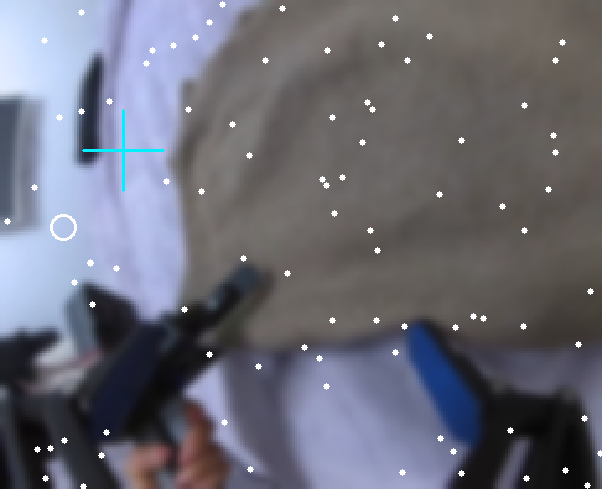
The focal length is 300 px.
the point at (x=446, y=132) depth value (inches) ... 4.7
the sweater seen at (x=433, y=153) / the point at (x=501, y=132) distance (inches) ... 1.4
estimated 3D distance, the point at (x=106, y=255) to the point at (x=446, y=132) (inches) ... 28.6
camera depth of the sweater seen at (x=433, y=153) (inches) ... 4.9
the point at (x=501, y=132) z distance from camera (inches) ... 4.1
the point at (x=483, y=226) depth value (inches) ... 4.7
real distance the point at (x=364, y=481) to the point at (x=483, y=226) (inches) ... 8.5
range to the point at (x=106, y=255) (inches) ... 23.6
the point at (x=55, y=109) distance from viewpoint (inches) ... 41.8
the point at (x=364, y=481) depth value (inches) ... 7.2
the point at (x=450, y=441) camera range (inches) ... 5.4
